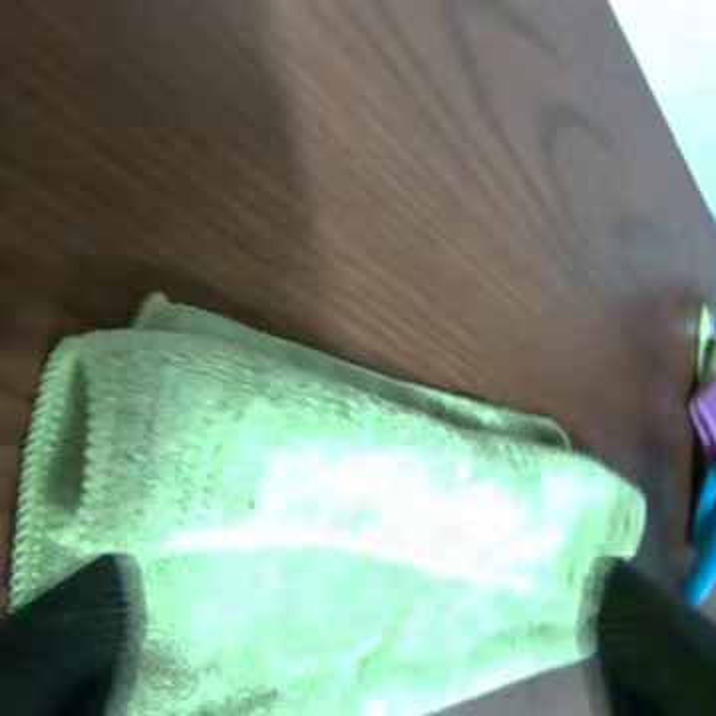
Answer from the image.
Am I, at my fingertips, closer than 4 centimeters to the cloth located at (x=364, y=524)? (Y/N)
N.
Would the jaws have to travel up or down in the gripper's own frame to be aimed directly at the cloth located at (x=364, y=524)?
Down.
